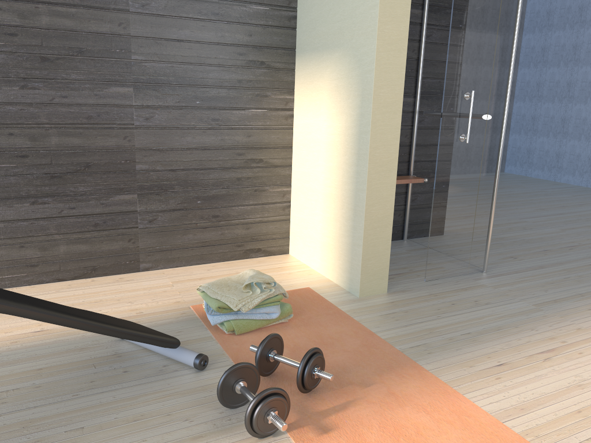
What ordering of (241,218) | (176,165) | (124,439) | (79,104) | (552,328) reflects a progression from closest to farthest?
(124,439)
(552,328)
(79,104)
(176,165)
(241,218)

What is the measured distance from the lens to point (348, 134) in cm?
286

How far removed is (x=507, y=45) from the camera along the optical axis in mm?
3019

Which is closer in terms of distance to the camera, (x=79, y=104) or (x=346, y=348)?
(x=346, y=348)

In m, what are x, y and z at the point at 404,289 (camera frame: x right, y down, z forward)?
(0.65, 0.41, 3.05)

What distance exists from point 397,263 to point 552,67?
5551 millimetres

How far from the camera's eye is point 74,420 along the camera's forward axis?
1.75m

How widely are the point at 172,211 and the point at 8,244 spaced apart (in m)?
0.91

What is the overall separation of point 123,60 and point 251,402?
2095 mm

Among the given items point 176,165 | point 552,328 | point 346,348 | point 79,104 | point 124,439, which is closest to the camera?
point 124,439

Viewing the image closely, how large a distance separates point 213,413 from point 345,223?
57.3 inches

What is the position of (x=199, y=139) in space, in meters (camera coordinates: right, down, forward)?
(-0.59, -0.51, 3.17)

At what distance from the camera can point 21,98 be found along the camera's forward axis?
2.68m

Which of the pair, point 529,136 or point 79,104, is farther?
point 529,136

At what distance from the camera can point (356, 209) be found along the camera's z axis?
2848mm

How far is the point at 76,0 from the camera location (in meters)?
2.69

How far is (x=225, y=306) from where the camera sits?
7.84ft

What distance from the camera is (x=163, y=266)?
3249 mm

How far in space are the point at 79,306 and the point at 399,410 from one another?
1.72 metres

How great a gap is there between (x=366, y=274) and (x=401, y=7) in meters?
1.43

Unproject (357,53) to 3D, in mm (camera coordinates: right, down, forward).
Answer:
(330, -896, 2725)

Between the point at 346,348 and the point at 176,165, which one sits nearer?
the point at 346,348

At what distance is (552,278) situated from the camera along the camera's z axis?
11.0ft
